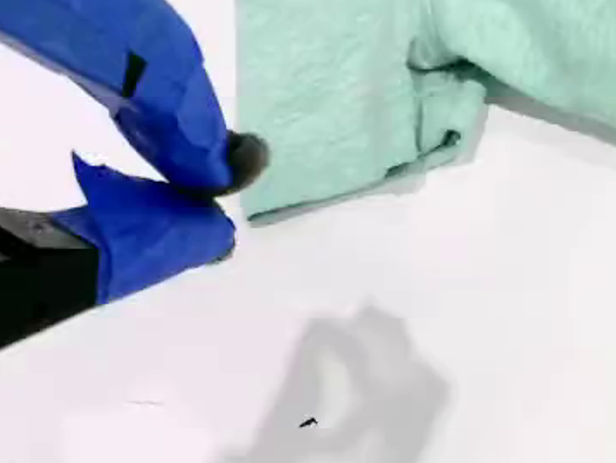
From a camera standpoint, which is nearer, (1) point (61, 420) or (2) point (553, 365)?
(2) point (553, 365)

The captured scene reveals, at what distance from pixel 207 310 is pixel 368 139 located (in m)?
0.062

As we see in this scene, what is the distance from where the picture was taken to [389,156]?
157 millimetres

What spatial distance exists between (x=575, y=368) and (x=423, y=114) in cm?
6.2

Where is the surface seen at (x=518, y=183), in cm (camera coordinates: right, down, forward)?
(4.3, -1.0, 14.3)

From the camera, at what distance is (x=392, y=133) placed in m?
0.157

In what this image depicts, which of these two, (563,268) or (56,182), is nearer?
(563,268)

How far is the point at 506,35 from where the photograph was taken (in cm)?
14.9

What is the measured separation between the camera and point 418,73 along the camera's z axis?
16.0 centimetres

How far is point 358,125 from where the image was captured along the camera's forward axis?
163 millimetres

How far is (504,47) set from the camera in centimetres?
14.8

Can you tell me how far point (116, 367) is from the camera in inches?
7.65

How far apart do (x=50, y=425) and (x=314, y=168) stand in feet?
0.389

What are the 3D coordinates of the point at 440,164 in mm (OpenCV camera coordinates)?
(29, -14, 153)

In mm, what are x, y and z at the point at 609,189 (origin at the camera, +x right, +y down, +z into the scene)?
(57, -8, 134)

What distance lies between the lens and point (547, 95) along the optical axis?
142 mm

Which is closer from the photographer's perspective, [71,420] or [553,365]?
[553,365]

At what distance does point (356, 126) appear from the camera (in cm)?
16.3

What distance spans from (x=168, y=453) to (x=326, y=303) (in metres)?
0.062

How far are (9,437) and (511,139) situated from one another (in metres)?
0.180
